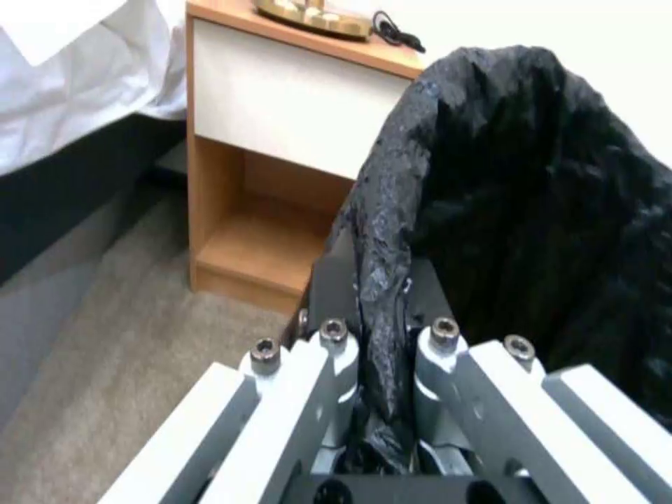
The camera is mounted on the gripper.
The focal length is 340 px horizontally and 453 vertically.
Give the depth of the black bag seen at (504,175) relative to the camera. I need it in centimetres.
about 19.1 cm
